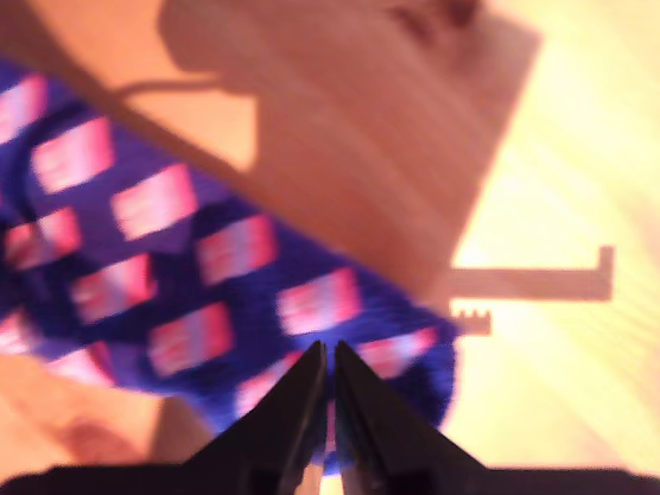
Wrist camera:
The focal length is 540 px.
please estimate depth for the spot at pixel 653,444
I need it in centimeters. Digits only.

18.8

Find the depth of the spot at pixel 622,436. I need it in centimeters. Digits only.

18.8

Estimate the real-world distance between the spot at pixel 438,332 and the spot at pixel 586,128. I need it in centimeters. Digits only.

8.5

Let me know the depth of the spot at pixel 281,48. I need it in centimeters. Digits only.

17.7

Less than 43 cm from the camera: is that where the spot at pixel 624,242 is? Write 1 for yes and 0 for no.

1

